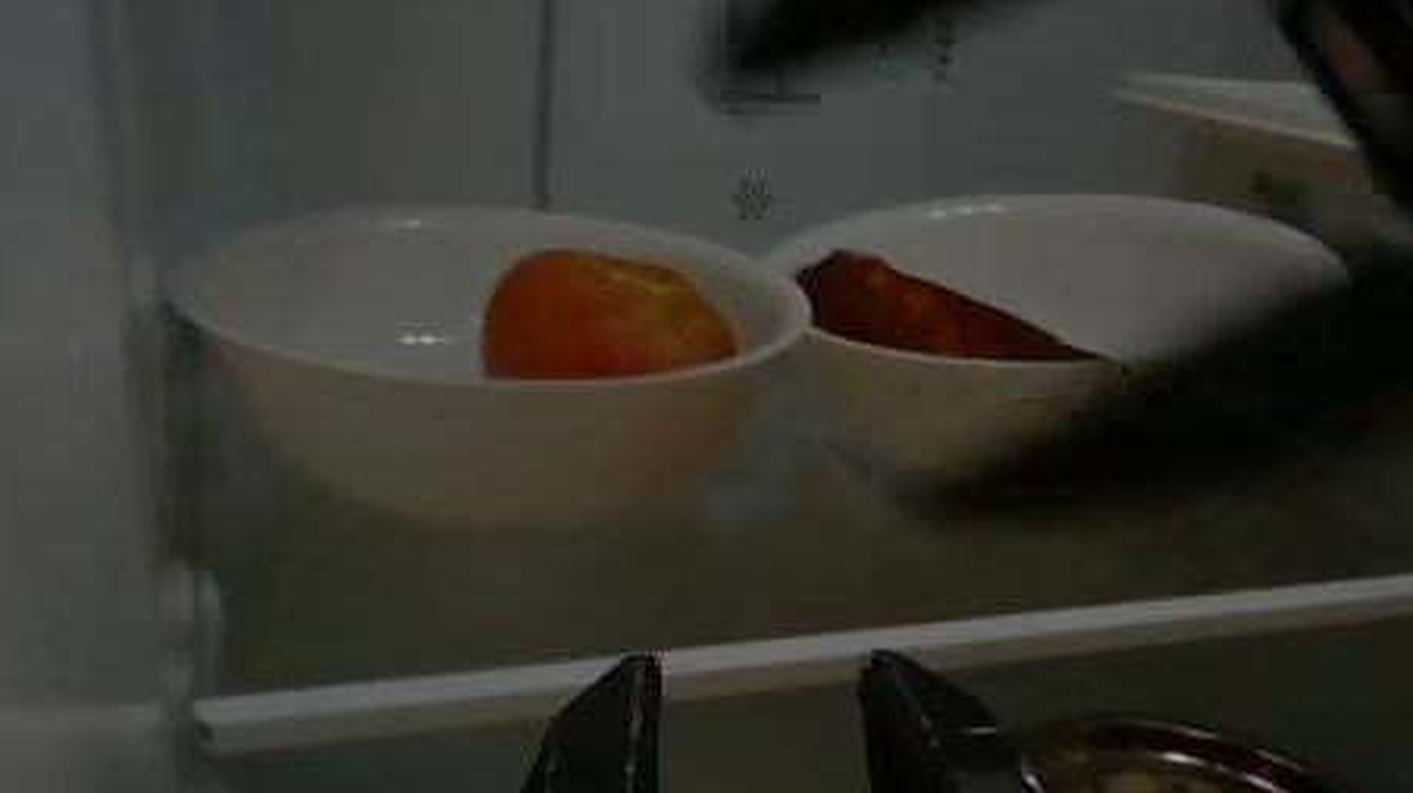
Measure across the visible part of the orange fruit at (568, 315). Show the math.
Real span ≈ 5.9 cm
Endpoints: (484, 315), (719, 315)
Span in pixels = 719 - 484 = 235 px
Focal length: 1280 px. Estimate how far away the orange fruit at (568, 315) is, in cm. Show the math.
Distance = focal length * real span / span in pixels = 1280 * 5.9 / 235 = 32.1 cm
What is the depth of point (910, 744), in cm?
8.7
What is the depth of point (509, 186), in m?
0.49
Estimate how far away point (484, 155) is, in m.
0.48
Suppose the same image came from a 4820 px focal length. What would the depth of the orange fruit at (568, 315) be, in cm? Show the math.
Distance = focal length * real span / span in pixels = 4820 * 5.9 / 235 = 121.0 cm
